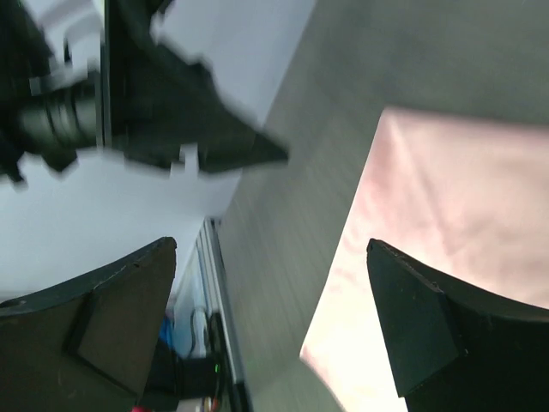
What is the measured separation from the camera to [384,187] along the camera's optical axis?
0.27m

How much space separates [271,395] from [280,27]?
48.4cm

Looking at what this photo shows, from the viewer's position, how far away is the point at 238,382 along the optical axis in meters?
0.47

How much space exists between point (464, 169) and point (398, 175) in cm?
5.3

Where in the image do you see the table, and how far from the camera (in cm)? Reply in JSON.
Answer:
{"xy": [343, 86], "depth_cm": 34.5}

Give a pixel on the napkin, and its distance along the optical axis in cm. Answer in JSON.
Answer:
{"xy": [446, 197], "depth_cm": 22.0}

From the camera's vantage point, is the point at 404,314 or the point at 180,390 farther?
the point at 180,390

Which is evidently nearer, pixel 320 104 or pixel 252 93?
pixel 320 104

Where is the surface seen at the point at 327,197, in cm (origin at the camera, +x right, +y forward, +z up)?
(5.3, 34.5, 0.8)

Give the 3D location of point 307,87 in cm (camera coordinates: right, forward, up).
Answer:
(3.9, 41.3, 14.6)

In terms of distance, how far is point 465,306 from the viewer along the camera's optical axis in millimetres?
74

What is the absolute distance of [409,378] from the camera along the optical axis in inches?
4.03

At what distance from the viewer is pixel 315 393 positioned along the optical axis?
319 millimetres

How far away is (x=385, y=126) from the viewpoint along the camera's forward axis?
0.28 m

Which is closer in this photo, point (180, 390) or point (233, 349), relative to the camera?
point (180, 390)

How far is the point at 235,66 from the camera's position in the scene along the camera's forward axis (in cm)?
50.0

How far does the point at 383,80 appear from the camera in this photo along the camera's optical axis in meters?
0.29

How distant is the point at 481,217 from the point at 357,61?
0.666 feet

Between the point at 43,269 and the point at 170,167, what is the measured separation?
0.62 metres
